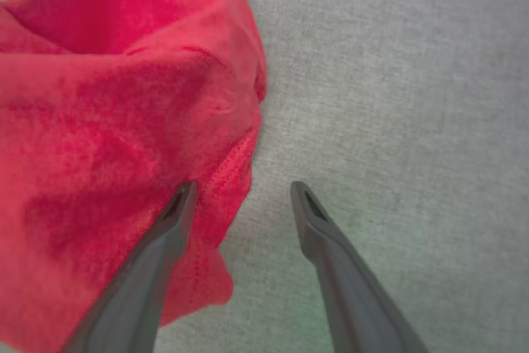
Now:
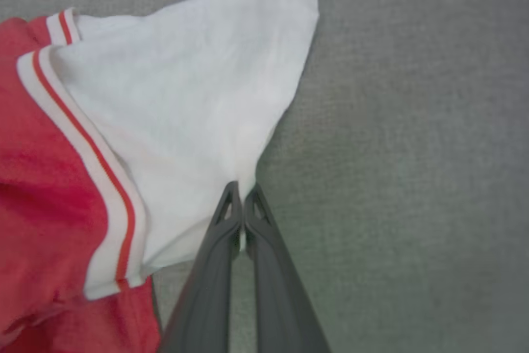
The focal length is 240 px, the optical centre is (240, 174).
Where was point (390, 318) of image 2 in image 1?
out of view
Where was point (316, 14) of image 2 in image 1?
out of view
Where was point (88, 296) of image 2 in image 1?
out of view
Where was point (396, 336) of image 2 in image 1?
out of view
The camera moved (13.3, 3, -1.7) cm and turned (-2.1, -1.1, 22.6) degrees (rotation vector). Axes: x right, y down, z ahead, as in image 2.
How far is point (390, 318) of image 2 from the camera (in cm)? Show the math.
Match in image 1: out of view, so can't triangulate
Estimated depth ≈ 10.6 cm
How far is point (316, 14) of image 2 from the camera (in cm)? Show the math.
Match in image 1: out of view, so can't triangulate
Estimated depth ≈ 11.1 cm
